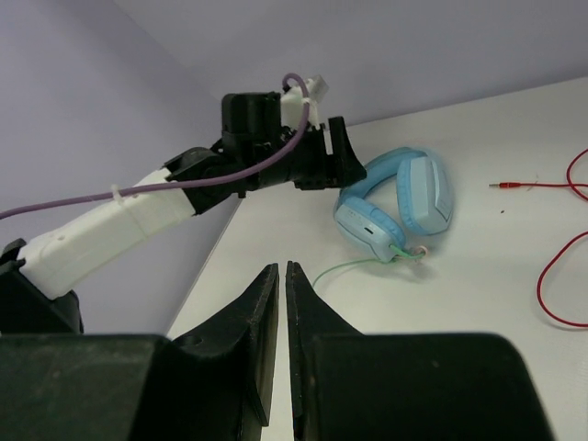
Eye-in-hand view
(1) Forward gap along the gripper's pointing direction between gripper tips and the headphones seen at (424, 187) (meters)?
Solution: 0.262 m from the fingertips.
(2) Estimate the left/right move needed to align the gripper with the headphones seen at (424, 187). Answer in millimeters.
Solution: My estimate is 176 mm to the right.
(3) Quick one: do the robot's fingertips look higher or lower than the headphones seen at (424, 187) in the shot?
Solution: The robot's fingertips are lower in the shot.
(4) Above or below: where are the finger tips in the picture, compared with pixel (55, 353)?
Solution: In the picture, the finger tips are above pixel (55, 353).
